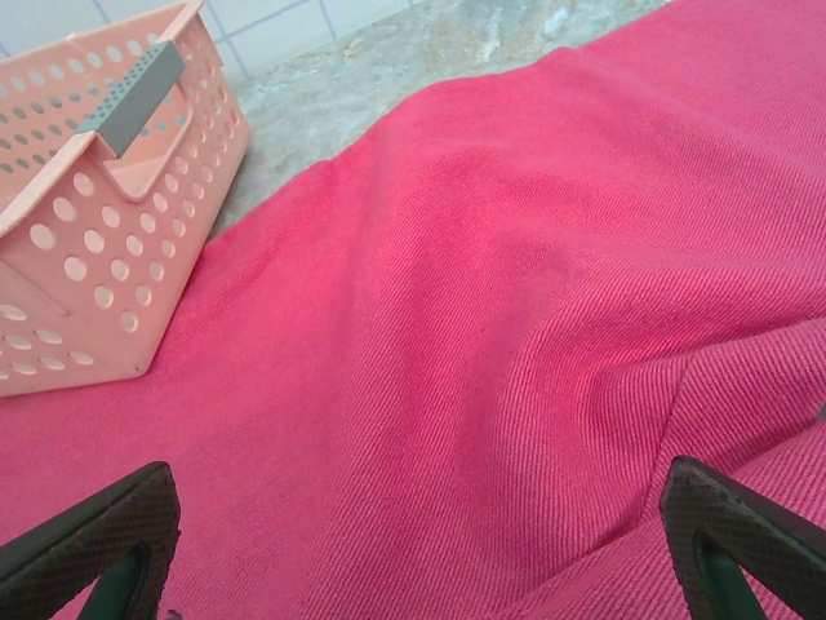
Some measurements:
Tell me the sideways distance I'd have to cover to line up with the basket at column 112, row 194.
From here, 12 centimeters to the left.
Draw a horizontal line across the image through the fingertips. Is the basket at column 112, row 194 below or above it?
The basket at column 112, row 194 appears above the fingertips in the image.
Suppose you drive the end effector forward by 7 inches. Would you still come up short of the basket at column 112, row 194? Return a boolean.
false
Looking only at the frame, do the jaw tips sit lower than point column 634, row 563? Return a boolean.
False.
